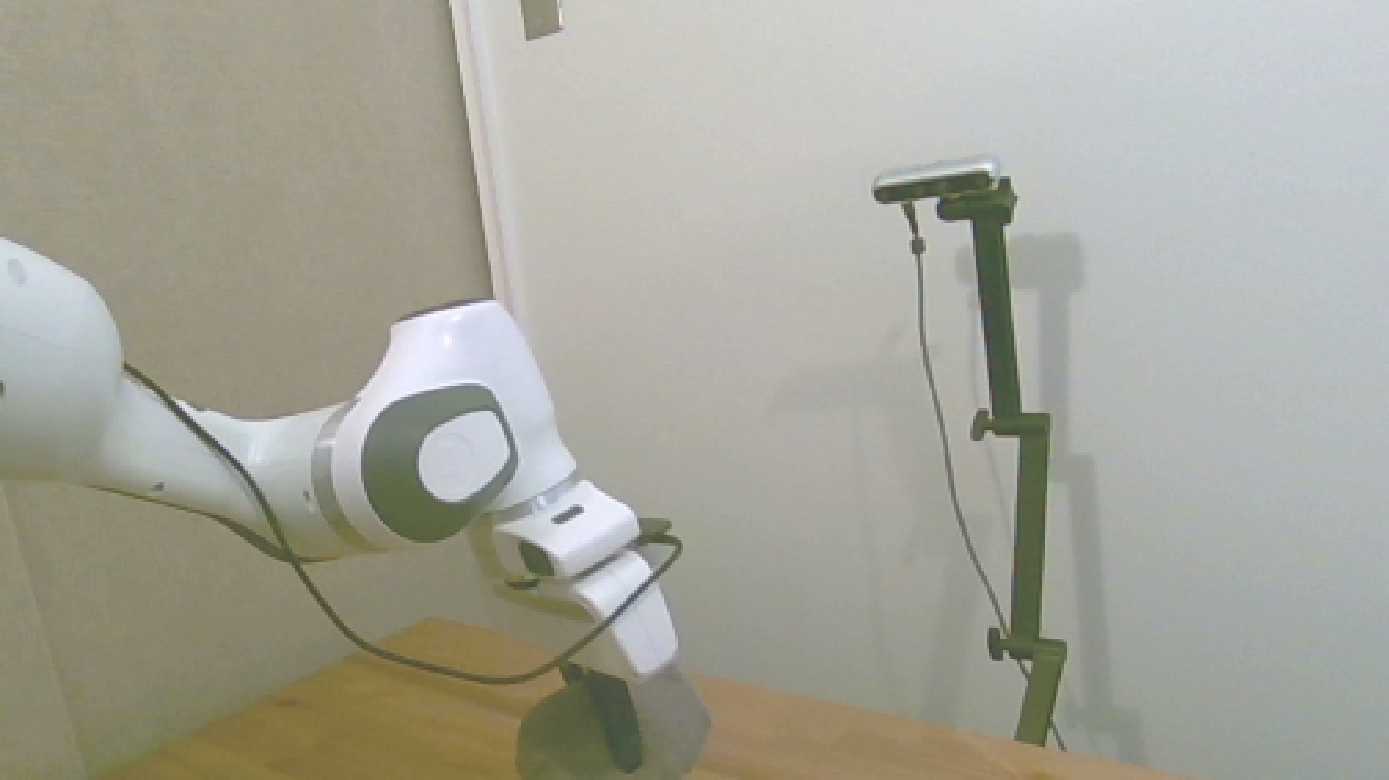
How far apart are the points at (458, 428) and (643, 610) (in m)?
0.161
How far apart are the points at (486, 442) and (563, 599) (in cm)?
13.3
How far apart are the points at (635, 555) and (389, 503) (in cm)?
16.2
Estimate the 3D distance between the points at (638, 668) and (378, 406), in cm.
22.4
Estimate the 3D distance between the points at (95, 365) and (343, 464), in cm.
16.0
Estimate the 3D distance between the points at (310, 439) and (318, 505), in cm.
4.1
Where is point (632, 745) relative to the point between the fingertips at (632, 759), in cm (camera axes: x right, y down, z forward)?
0.0, -1.3, -1.2
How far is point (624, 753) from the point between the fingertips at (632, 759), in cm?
1.8
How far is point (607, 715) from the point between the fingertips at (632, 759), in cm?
5.2
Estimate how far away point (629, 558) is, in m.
0.680
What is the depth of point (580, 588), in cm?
66.8
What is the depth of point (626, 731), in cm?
77.3
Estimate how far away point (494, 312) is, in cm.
69.0
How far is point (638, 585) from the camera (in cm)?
67.4
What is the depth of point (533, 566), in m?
0.687
